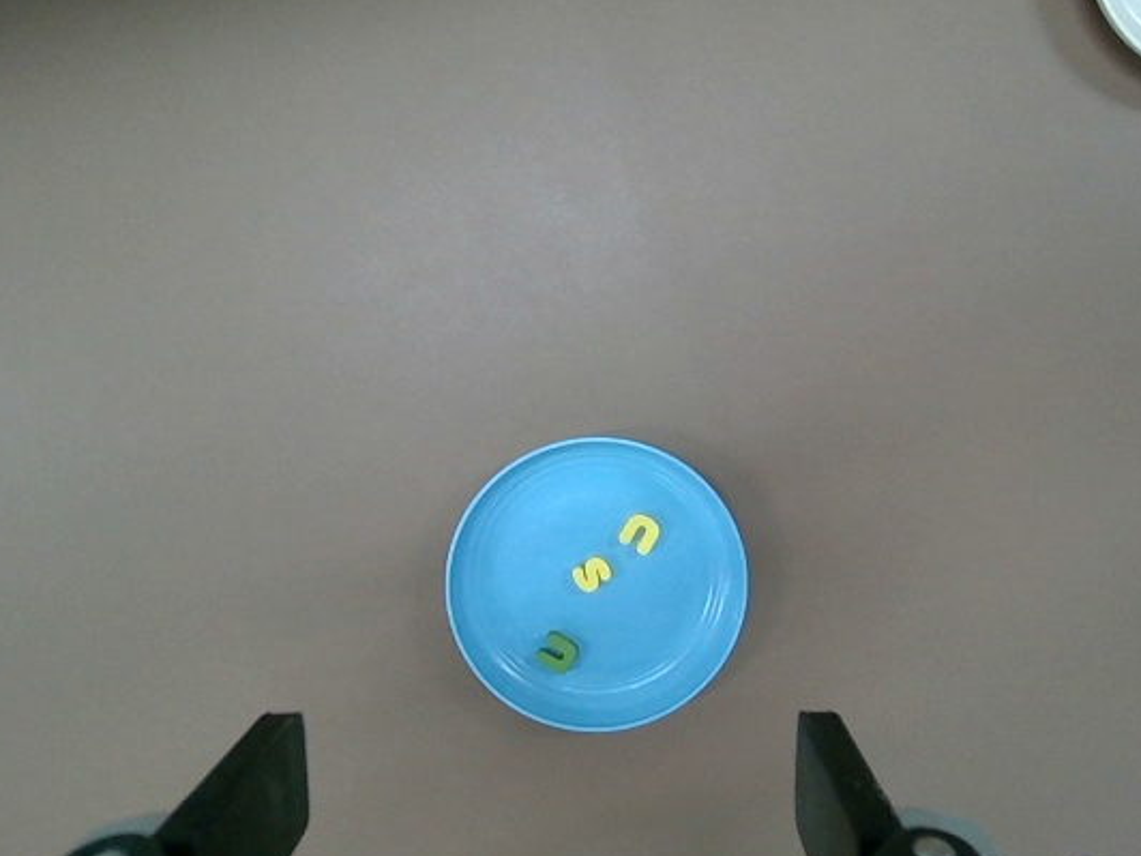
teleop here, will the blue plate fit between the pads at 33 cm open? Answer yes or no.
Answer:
yes
